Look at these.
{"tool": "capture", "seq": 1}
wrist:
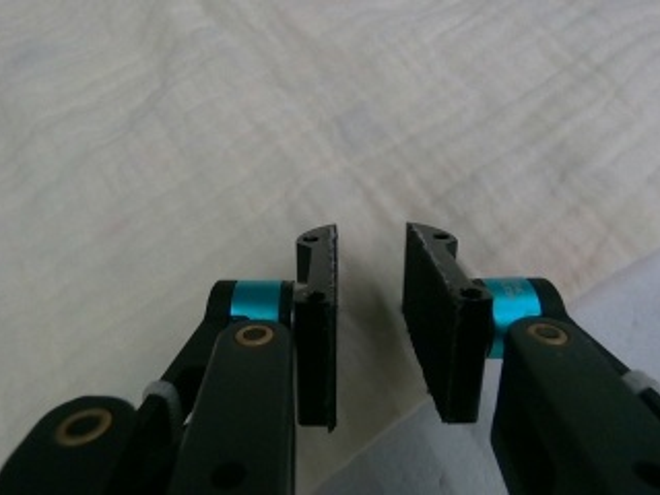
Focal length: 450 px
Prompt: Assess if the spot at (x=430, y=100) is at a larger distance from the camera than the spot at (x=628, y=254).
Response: yes

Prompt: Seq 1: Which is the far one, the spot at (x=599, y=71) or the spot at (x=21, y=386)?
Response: the spot at (x=599, y=71)

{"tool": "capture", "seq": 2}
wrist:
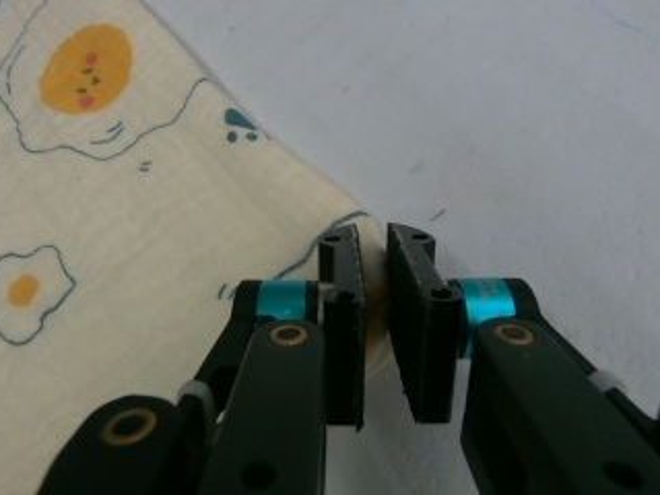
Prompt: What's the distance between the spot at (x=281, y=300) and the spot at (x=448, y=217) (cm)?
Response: 5.3 cm

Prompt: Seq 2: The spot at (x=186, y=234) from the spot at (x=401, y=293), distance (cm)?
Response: 7.0 cm

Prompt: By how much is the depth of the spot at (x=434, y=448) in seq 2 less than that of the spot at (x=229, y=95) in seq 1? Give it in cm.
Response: 4.6 cm

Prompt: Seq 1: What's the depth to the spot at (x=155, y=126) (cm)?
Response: 14.1 cm

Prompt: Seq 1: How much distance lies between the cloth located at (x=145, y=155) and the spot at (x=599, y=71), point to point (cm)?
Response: 14.0 cm

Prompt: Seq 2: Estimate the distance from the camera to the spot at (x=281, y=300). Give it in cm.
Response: 8.4 cm

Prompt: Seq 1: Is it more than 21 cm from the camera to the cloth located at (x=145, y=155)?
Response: no

